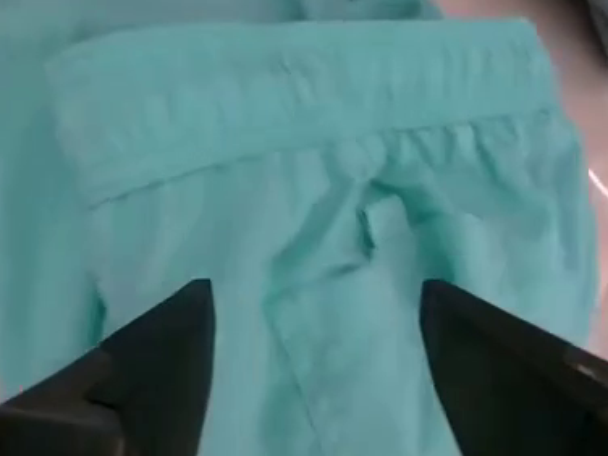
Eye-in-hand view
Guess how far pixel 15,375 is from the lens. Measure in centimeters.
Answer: Approx. 18.2 cm
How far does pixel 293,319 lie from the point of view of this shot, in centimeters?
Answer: Approx. 18.5 cm
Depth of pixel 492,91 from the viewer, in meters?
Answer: Approx. 0.236 m
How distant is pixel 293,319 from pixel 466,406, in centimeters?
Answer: Approx. 10.0 cm
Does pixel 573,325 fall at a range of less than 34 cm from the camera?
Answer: Yes
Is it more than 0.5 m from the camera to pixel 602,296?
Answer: No
